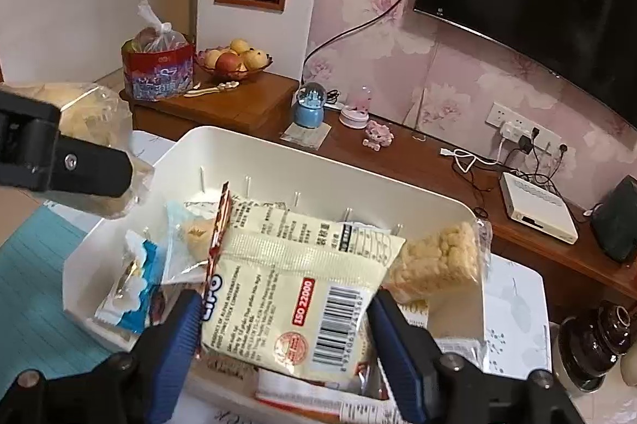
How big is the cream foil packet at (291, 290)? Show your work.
Real size ≈ 5.6 cm
Edges: (214, 267), (365, 312)
Size in pixels = √((365 - 214)² + (312 - 267)²) = 158 px
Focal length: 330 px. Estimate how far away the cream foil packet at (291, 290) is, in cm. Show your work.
Distance = focal length · real size / size in pixels = 330 · 5.6 / 158 = 11.7 cm
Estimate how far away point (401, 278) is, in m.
0.284
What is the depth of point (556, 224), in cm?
88.2
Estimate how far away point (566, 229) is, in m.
0.872
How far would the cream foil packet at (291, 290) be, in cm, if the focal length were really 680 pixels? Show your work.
Distance = focal length · real size / size in pixels = 680 · 5.6 / 158 = 24.1 cm
